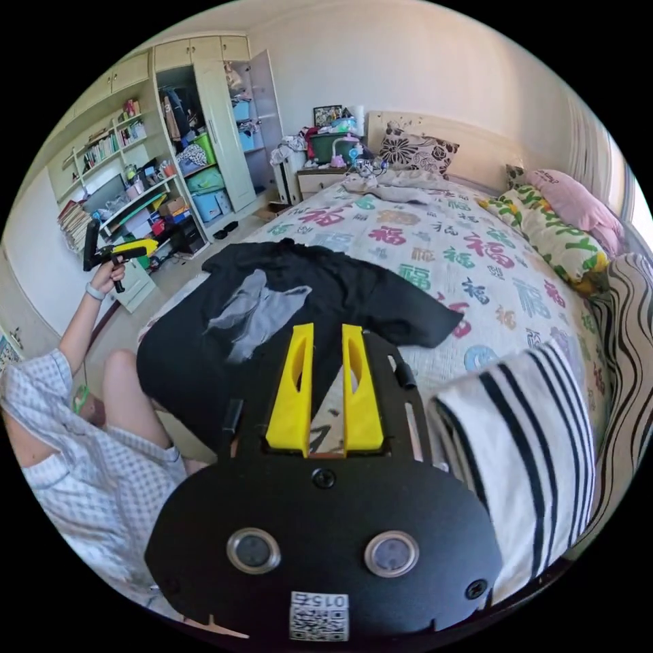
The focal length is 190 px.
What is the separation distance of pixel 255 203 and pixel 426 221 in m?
2.203

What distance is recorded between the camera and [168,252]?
1.717 m

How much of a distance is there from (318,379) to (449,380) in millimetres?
228

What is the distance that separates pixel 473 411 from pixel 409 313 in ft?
0.827

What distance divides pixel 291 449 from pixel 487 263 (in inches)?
27.05

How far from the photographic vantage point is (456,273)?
42.5 cm

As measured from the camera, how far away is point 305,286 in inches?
17.71

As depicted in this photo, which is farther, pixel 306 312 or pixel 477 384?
pixel 306 312

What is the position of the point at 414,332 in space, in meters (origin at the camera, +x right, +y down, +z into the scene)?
(0.161, 0.006, 0.327)

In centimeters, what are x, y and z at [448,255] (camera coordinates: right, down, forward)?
(36.2, -22.0, 47.4)

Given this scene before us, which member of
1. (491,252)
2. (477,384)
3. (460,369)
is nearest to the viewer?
(477,384)

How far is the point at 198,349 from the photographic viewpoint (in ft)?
1.227

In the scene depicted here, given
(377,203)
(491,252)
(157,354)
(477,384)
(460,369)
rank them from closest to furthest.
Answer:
1. (477,384)
2. (460,369)
3. (157,354)
4. (491,252)
5. (377,203)

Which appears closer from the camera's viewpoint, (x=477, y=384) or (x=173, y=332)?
(x=477, y=384)

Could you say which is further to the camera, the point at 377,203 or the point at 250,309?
the point at 377,203

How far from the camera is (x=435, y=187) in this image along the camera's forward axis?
906 millimetres

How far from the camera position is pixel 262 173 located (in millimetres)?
1979

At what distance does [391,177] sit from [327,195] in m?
0.532

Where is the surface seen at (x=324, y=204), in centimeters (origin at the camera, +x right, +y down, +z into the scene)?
(-1.2, -60.7, 81.2)

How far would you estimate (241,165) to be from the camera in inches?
61.26

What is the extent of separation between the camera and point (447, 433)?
0.407 feet

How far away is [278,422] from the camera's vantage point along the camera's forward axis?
64mm

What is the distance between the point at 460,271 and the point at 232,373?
1.976 feet
